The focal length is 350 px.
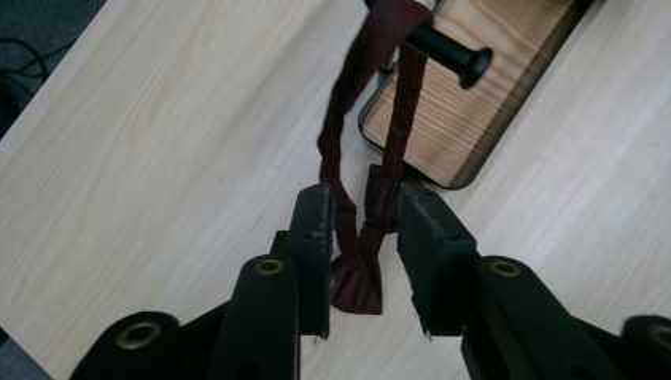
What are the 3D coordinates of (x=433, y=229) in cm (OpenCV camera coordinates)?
(2.3, 0.9, 8.0)

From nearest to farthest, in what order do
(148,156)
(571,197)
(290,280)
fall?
(290,280), (571,197), (148,156)

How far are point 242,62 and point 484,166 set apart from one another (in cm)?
22.9

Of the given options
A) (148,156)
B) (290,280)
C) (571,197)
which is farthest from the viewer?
(148,156)

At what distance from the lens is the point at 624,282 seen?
0.261 meters

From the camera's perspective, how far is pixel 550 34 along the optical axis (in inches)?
10.90

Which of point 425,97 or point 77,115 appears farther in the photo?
point 77,115

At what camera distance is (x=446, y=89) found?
28.1 centimetres

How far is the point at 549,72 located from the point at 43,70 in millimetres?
1423

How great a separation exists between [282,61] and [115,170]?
0.184m

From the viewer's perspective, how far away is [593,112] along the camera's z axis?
0.905ft

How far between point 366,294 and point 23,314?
0.317 metres

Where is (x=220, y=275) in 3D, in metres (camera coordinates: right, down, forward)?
(-0.099, 0.074, 0.295)

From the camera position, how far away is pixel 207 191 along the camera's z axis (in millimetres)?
304

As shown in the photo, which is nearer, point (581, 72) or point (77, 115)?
point (581, 72)

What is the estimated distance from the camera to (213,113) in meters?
0.311

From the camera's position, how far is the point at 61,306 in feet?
1.025

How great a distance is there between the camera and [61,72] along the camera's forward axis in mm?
333

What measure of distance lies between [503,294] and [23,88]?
5.004 ft

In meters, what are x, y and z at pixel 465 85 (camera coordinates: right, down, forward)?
(0.040, -0.033, 0.107)

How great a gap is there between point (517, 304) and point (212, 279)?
0.914 ft

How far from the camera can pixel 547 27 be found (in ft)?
0.911

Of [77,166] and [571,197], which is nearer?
[571,197]
